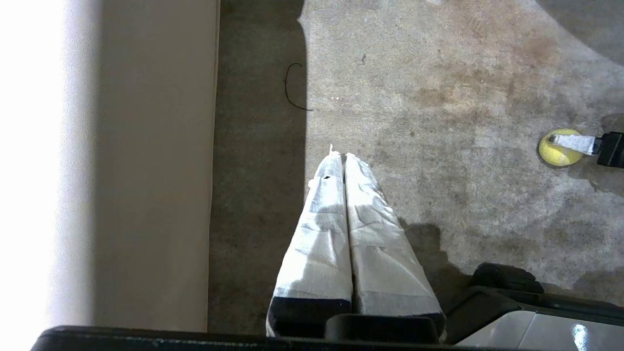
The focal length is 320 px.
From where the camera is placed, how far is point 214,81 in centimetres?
43.8

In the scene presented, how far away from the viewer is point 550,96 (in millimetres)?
595

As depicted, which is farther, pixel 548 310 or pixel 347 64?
pixel 347 64

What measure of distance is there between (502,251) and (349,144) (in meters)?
0.36

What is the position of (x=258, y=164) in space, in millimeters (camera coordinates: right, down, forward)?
(-101, -33, 601)

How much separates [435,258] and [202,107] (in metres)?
0.49

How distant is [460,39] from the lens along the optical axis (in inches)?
23.45

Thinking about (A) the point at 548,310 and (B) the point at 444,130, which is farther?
(B) the point at 444,130

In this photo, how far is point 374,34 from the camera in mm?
598

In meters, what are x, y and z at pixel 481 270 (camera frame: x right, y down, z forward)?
(0.322, 0.169, 0.597)

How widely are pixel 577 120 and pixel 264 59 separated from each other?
1.990ft

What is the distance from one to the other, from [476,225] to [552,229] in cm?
14.7

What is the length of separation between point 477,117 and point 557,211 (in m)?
0.24

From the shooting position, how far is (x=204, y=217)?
0.41 metres

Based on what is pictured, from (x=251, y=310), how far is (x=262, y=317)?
0.078ft

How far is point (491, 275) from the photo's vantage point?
58.0 centimetres

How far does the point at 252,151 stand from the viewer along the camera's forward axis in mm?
600

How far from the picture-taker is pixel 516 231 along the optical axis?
23.64 inches

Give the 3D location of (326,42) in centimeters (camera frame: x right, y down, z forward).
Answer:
(2.7, -26.6, 59.9)

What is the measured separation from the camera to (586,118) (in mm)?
594
